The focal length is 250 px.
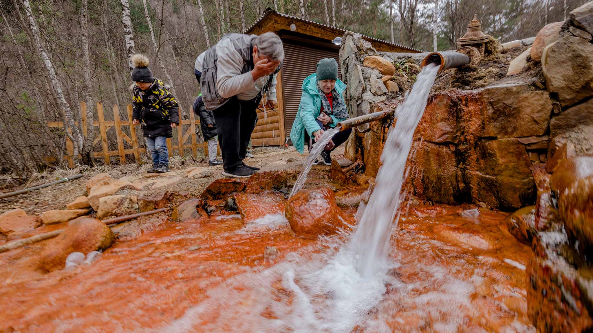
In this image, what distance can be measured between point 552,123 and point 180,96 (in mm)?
19762

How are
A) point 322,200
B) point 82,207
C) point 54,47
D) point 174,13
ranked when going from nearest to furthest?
point 322,200, point 82,207, point 54,47, point 174,13

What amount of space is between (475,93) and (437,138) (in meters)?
0.46

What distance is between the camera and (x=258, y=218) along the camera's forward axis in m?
2.49

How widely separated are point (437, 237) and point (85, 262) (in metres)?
2.59

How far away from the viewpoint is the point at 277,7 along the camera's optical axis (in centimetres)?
1366

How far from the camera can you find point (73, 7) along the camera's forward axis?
10.3 meters

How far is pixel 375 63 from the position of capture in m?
3.85

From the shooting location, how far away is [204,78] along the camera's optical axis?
2727mm

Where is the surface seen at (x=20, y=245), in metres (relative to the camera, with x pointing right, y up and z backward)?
(-2.35, -0.67, -2.11)

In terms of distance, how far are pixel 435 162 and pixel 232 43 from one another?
2.35 metres

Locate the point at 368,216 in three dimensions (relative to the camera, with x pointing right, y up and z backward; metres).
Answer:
(0.63, -0.44, -2.17)

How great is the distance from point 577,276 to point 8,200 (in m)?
5.44

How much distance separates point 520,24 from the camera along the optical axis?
14492mm

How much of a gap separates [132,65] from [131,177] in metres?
2.89

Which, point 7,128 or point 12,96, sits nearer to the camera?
point 7,128

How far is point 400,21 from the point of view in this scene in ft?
56.3

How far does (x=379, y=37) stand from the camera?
56.0 ft

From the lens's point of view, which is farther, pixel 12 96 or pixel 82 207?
pixel 12 96

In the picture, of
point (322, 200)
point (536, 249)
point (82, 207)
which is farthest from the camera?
point (82, 207)

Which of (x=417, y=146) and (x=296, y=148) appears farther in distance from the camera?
(x=296, y=148)

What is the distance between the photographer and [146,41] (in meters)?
15.0

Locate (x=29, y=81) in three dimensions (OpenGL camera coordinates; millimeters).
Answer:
(-6328, 2004, -5859)
